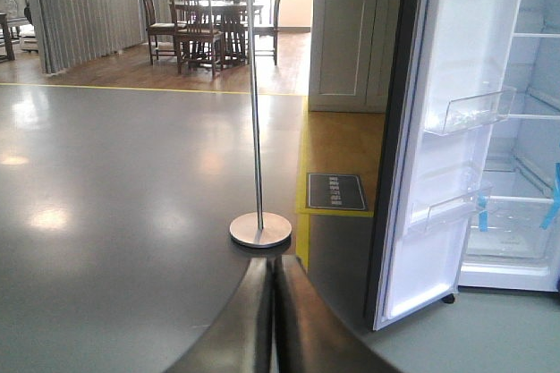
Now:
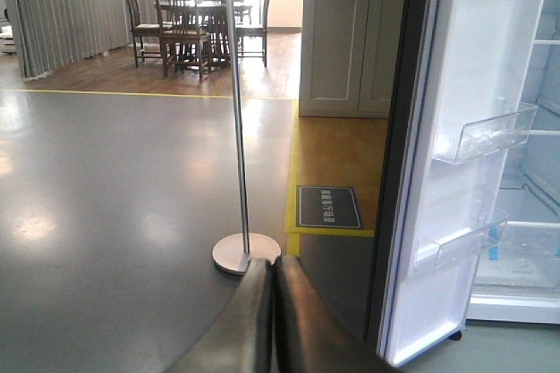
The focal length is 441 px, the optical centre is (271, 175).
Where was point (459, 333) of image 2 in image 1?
[452, 296]
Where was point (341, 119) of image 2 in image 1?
[348, 114]
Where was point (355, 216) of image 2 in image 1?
[361, 200]
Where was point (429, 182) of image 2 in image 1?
[422, 153]
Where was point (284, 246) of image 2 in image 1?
[295, 224]
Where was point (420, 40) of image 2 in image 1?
[412, 30]
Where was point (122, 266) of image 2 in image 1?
[147, 239]
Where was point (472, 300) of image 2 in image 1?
[464, 268]
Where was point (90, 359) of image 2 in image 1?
[124, 313]
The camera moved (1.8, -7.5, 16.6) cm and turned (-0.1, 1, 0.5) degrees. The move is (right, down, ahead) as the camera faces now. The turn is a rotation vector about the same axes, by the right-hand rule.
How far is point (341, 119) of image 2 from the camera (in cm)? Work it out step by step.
In image 1: (348, 114)
Lens distortion: small
Without the rotation = (348, 114) rotated by (0.1, -1, -0.5) degrees = (340, 113)
Disparity in y = 113 - 119 = -6 px, too small to triangulate
Estimated depth: about 358.0 cm
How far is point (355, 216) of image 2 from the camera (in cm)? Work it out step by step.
In image 1: (361, 200)
Lens distortion: small
Without the rotation = (361, 200) rotated by (0.1, -1, -0.5) degrees = (353, 198)
Disparity in y = 198 - 216 = -18 px
Pixels from centre = 198 - 175 = 23 px
Depth = (focal length * move down - pixels from centre * move ahead) / disparity = (441 * (-7.5) - 23 * 16.6) / (-18) = (-3307.5 - 381.8) / (-18) = -3689.3 / (-18) = 205.0 cm
